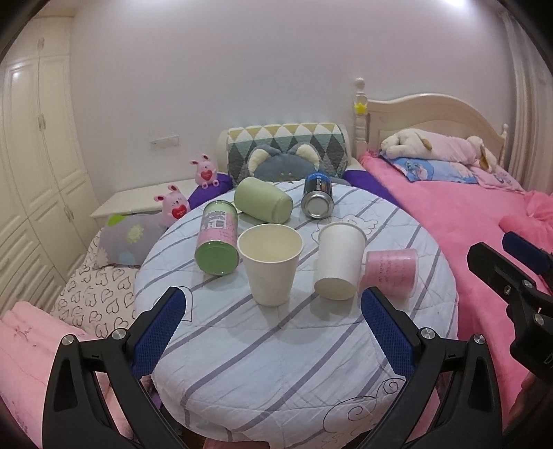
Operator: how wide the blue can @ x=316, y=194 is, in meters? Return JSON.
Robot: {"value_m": 0.06}
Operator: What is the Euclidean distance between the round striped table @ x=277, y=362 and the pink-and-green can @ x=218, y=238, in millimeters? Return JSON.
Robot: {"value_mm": 175}
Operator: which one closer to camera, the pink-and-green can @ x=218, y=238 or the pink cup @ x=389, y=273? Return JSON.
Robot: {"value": "pink cup"}
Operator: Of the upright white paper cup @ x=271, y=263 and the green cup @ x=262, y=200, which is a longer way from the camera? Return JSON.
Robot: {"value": "green cup"}
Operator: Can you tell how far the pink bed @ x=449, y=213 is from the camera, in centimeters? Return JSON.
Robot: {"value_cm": 63}
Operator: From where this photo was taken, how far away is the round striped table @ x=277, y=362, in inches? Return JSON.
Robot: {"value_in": 8}
